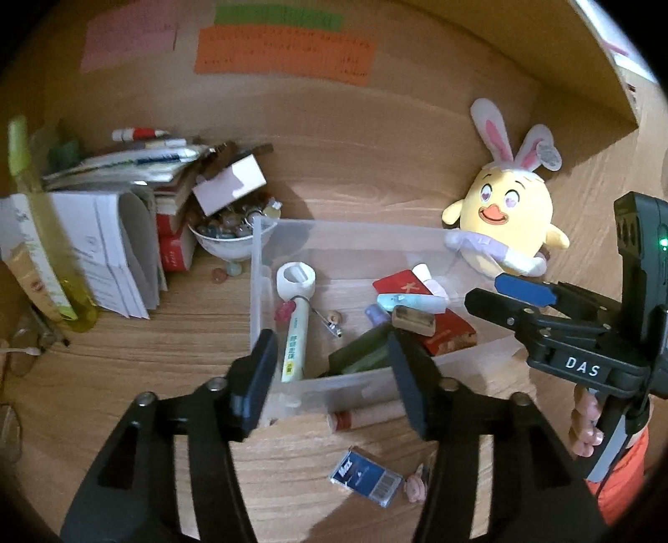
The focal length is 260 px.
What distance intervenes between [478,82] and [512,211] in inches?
7.99

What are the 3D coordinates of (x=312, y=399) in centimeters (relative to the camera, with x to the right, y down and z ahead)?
(-1.3, 7.7, 13.8)

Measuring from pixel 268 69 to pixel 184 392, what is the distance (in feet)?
1.090

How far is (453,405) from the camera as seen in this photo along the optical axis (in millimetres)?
64

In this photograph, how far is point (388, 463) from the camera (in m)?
0.149

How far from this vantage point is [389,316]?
0.236 metres

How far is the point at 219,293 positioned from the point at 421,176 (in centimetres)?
32.4

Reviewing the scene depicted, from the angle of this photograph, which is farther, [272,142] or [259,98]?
[272,142]

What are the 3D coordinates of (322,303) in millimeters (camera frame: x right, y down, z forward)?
(-11, 35, 263)

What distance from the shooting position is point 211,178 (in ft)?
0.686

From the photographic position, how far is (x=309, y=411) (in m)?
0.165

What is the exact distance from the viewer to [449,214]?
0.395 m

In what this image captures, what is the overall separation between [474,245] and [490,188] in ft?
0.317

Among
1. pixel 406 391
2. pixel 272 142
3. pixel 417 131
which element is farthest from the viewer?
pixel 417 131

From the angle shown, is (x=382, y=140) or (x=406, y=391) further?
(x=382, y=140)

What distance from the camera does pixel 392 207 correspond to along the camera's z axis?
385 mm

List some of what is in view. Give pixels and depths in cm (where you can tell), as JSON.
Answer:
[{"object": "blue card case", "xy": [368, 476], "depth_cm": 13.5}, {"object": "red packet", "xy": [443, 330], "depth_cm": 21.8}, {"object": "wooden cylinder", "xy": [368, 416], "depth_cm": 16.8}, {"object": "box", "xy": [231, 185], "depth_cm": 23.2}, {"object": "white-capped tube", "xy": [294, 318], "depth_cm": 21.7}, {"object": "clear plastic bin", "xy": [267, 267]}]

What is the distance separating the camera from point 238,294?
254 mm
